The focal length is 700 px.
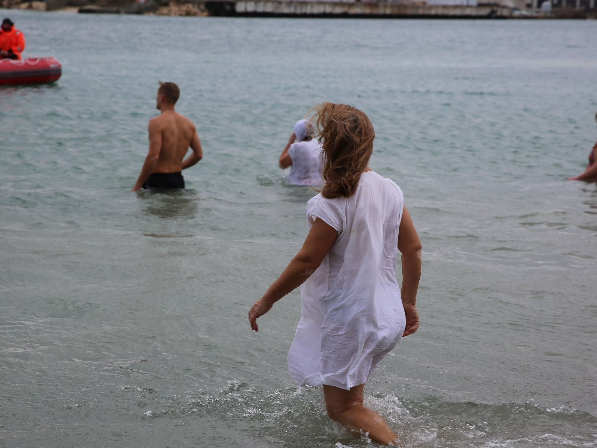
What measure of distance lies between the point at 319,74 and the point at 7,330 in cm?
2603

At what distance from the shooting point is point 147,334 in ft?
16.0

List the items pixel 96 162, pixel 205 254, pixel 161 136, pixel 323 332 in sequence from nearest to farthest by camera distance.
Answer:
pixel 323 332 < pixel 205 254 < pixel 161 136 < pixel 96 162

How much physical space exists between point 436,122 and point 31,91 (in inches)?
451

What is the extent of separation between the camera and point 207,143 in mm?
13557

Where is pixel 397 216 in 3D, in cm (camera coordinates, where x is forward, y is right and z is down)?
(310, 43, -3)

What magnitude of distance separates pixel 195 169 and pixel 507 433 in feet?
26.1

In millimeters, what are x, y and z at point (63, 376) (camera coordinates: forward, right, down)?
(4228, -1405, 909)

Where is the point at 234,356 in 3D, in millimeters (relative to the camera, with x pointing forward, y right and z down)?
(4586, -416, 861)

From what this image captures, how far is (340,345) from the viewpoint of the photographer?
10.1 ft

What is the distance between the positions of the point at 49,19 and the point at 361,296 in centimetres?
7640

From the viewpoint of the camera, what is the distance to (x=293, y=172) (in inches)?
360

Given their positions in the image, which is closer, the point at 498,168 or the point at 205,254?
the point at 205,254

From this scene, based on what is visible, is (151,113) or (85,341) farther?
(151,113)

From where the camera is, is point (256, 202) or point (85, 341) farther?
point (256, 202)

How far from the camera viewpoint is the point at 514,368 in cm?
445

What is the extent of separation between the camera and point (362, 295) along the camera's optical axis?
10.0ft

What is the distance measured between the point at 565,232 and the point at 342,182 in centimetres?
546

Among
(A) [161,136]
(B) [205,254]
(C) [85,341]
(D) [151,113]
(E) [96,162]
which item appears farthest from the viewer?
(D) [151,113]

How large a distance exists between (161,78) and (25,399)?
2353 cm

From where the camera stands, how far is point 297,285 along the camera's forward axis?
9.92 ft

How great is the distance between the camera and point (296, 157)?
28.2 feet

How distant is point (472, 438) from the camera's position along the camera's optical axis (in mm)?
3647
